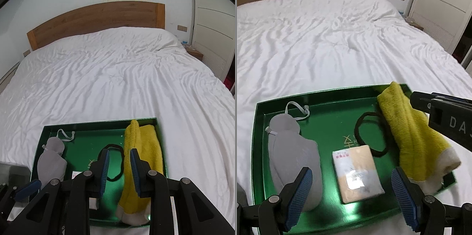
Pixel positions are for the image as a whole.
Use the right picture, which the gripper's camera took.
### Would the tan tissue pack at pixel (358, 173) make it through a 8.3cm-wide passage? Return a boolean.
true

### what is distance of the grey eye mask at pixel (295, 155) to the camera
Round it.
roughly 17cm

### Camera distance of the tan tissue pack at pixel (358, 173)? Round it.
roughly 19cm

### Estimate the real-world distance between the tan tissue pack at pixel (358, 173) and the yellow towel at pixel (412, 136). Round it.
roughly 10cm

### If I'm looking through this camera, how far away is the green tray at pixel (331, 114)? Round it.
roughly 26cm

### Please estimate how far the grey eye mask at pixel (295, 155) lies from the green tray at pixel (331, 114). Round it.
roughly 11cm

